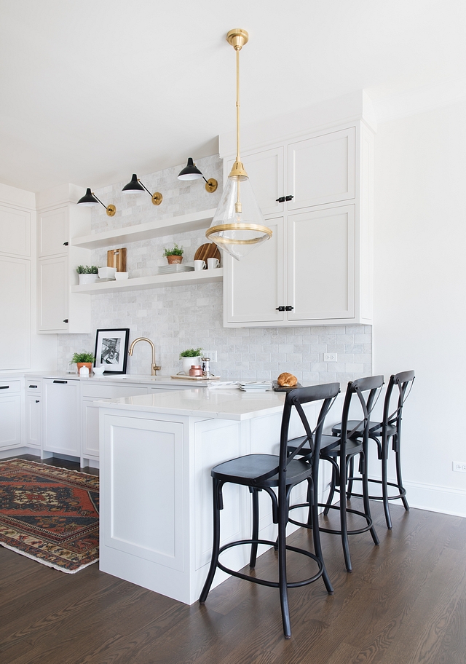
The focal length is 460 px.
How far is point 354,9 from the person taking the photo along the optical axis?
8.29 ft

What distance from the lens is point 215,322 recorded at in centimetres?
440

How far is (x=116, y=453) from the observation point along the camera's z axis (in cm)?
240

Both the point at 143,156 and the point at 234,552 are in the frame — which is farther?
the point at 143,156

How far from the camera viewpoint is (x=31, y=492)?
3740 millimetres

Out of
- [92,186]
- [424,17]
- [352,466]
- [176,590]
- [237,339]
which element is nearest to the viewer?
[176,590]

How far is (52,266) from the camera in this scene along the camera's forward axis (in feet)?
18.0

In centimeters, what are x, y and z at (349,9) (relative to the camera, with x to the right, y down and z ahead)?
(63, -176, 253)

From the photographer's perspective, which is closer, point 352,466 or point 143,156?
point 352,466

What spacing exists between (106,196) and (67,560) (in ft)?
13.1

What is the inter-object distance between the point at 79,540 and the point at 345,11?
3.40 meters

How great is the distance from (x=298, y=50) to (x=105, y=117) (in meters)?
1.65

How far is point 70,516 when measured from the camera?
320 centimetres

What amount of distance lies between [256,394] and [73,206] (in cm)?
372

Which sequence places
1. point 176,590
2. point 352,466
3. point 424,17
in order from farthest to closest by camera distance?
1. point 352,466
2. point 424,17
3. point 176,590

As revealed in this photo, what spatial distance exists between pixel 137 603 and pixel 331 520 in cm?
145

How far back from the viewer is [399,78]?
10.5 feet

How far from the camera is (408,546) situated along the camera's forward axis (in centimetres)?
267

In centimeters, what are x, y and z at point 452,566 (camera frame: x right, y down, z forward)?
(114, 122, 241)

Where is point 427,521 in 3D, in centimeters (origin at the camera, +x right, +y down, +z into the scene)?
(128, 125, 305)

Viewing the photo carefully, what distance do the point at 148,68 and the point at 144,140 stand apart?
1.09 m

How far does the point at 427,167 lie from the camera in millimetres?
3383

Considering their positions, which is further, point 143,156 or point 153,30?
point 143,156
